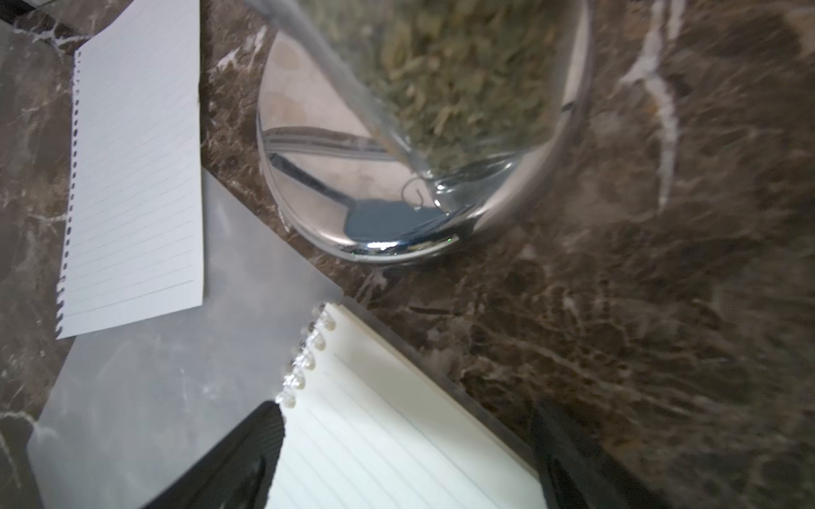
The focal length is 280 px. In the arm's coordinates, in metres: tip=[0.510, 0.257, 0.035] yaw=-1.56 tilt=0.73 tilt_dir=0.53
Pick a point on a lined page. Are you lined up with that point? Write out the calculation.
Lined page: at (131, 274)
Going straight down, the gripper lands at: (422, 401)
Offset right in the image ≈ -0.213 m
Offset up in the image ≈ 0.049 m
Image right, in the arm's axes = (cos(yaw), sin(yaw)) = (cos(-1.56), sin(-1.56)) = (0.011, -1.000)
Image up, in the arm's axes = (-sin(yaw), cos(yaw)) = (1.000, 0.011)
Move = offset right × image right + offset up × image up = -0.213 × (0.011, -1.000) + 0.049 × (1.000, 0.011) = (0.047, 0.214) m
Goal = tip + move = (0.510, 0.257) + (0.047, 0.214) = (0.557, 0.471) m
Distance to move = √(0.047² + 0.214²) = 0.219 m
Lined up (within 0.02 m)? 0.219 ≥ 0.02, so no
